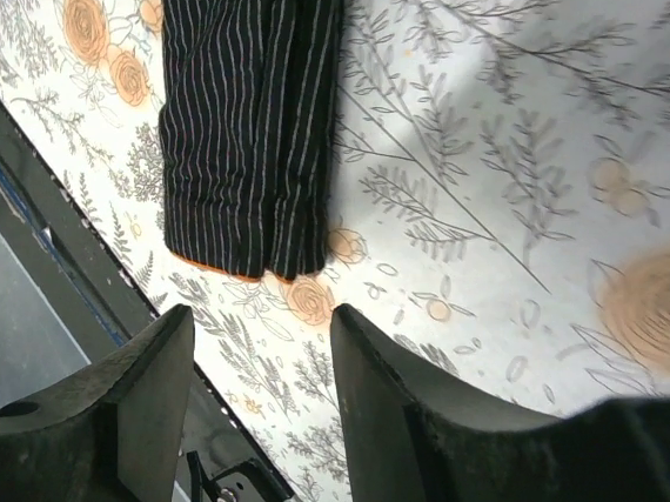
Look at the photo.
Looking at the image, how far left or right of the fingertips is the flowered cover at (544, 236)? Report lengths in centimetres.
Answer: right 9.3
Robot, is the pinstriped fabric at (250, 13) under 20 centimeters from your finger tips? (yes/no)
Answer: Yes
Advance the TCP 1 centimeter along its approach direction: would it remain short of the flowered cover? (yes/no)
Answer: Yes
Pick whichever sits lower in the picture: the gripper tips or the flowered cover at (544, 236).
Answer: The gripper tips
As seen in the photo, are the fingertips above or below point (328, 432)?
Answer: Above
